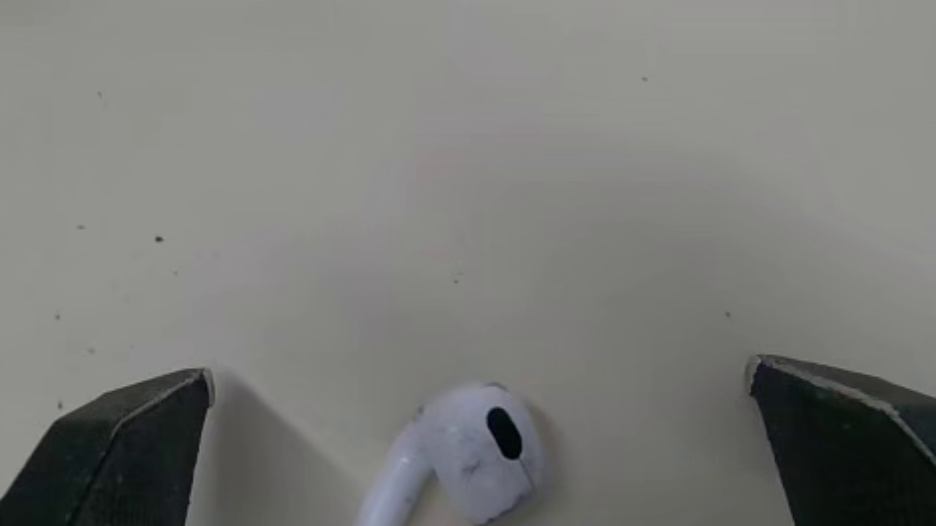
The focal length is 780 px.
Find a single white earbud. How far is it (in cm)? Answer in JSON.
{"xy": [451, 465], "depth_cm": 9.9}
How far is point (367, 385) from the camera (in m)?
0.11
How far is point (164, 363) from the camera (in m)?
0.11
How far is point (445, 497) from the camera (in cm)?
10.4
